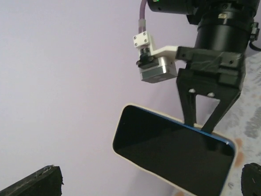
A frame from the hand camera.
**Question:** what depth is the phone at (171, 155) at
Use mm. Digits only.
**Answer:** 226

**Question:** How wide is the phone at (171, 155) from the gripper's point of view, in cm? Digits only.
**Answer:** 7.1

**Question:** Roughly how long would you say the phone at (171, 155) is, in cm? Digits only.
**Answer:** 14.4

